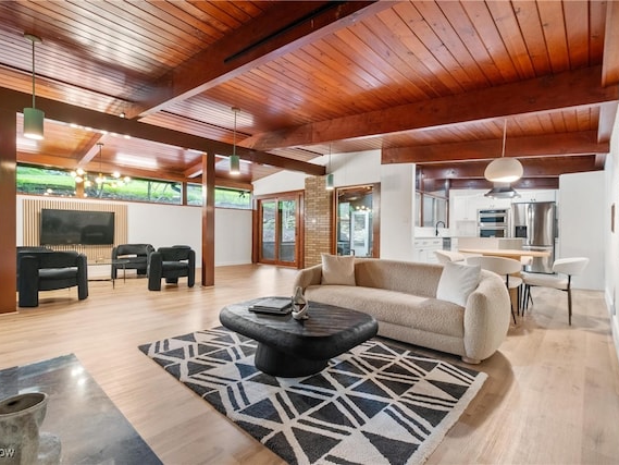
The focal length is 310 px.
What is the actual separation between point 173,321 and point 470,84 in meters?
4.40

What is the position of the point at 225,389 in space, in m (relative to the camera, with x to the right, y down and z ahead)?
(-0.58, 1.08, 2.15)

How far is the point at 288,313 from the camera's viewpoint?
2524 millimetres

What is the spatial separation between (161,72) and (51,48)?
39.3 inches

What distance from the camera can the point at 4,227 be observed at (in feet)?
12.4

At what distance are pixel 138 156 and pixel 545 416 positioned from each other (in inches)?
310

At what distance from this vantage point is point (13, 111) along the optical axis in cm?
377

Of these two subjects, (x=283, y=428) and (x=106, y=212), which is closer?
(x=283, y=428)

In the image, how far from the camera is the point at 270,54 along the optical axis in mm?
2639

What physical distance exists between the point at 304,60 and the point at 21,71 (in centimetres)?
330

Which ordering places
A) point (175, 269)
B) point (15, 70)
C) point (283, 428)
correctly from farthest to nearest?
point (175, 269) → point (15, 70) → point (283, 428)

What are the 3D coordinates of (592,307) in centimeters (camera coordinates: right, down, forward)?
(408, 108, 462)

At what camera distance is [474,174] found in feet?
24.3

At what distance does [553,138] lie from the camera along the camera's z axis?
17.1 ft

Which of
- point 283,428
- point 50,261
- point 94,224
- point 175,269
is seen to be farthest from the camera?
point 94,224

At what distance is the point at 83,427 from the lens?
1.68 meters

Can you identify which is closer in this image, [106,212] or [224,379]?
[224,379]

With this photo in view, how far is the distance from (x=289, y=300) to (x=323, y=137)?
3.11 meters

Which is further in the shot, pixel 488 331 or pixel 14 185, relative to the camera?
pixel 14 185

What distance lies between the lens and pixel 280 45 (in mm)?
2542

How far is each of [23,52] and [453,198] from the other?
360 inches

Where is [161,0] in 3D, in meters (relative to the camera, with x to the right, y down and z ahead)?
(-1.14, -1.78, 2.38)

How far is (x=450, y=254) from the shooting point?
4588 mm
